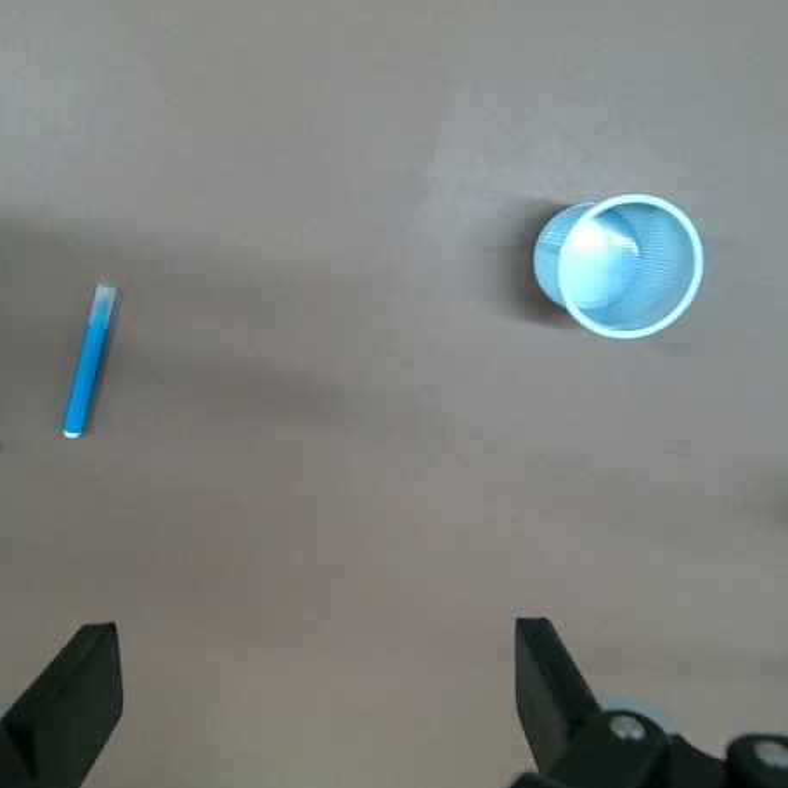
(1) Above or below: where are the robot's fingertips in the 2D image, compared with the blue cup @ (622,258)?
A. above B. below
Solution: B
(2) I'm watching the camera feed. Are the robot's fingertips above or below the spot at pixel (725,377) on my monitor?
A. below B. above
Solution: A
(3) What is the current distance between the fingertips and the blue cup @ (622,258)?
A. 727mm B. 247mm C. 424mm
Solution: C
